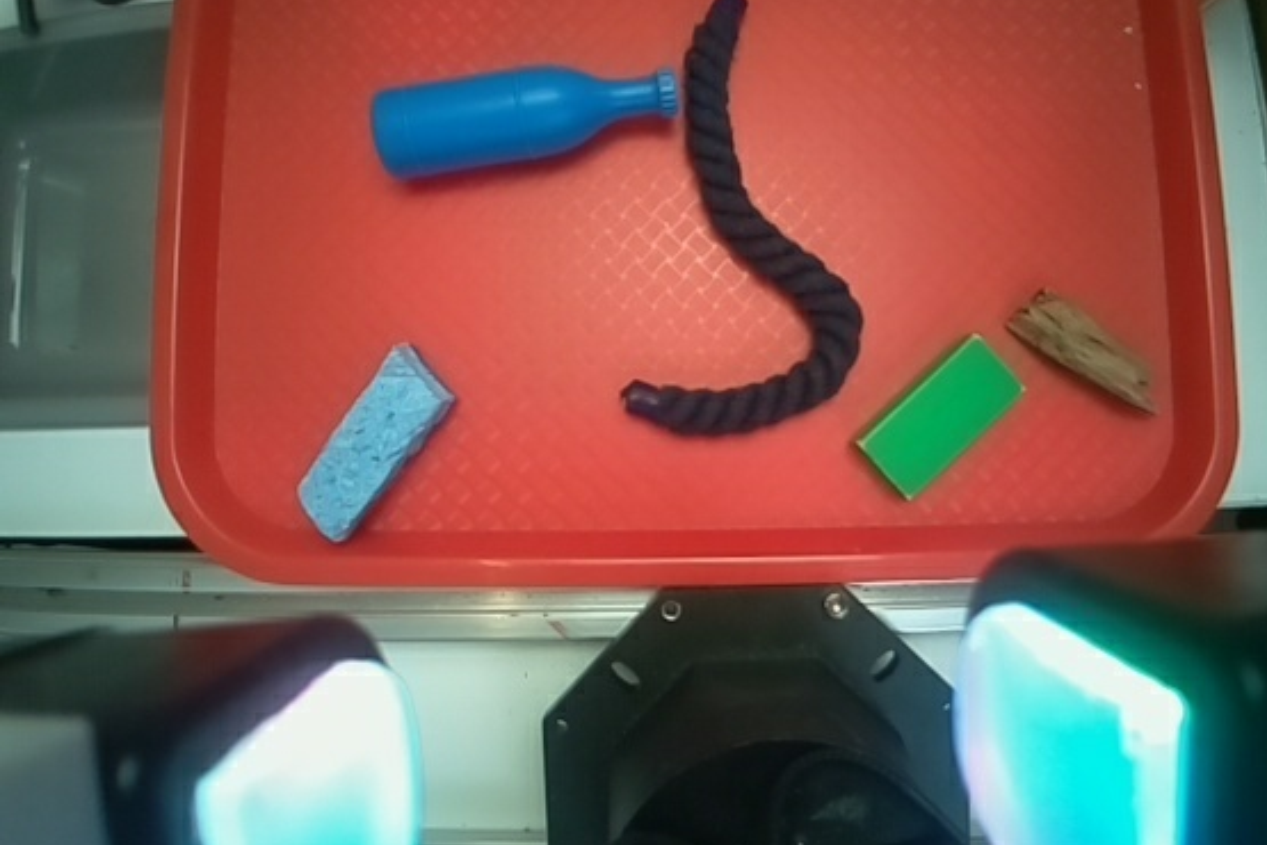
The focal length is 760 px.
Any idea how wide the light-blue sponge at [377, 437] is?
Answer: 2.8 centimeters
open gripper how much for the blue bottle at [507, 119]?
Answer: 3.2 centimeters
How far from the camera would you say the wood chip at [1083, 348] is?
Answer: 28.2 centimeters
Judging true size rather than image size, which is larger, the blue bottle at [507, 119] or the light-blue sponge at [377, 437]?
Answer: the blue bottle
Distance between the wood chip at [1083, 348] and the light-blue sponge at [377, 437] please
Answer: 26.5 centimeters
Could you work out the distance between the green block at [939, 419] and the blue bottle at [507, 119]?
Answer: 19.3 centimeters
